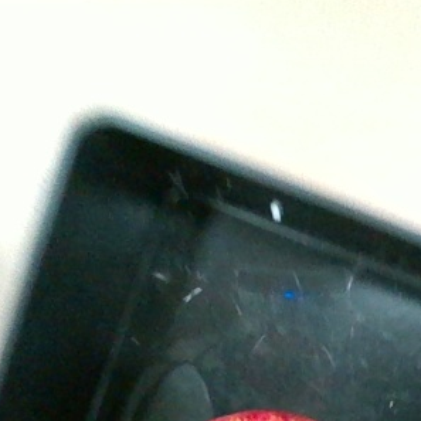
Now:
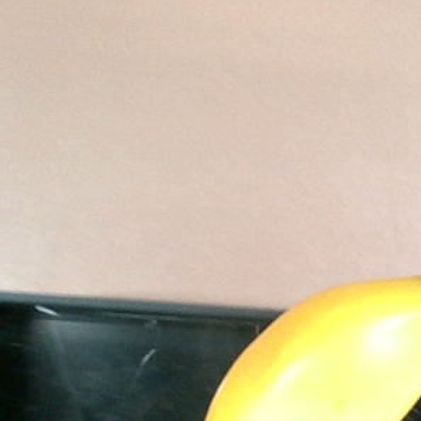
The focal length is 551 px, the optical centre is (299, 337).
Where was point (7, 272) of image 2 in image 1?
hidden
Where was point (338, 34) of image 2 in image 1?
out of view
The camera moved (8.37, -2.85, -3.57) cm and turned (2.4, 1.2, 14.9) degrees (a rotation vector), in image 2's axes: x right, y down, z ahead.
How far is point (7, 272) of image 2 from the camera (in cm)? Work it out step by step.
Match in image 1: hidden, so can't triangulate
Depth ≈ 30.4 cm
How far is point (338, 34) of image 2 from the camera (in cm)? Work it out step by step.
Match in image 1: out of view, so can't triangulate
Depth ≈ 29.9 cm
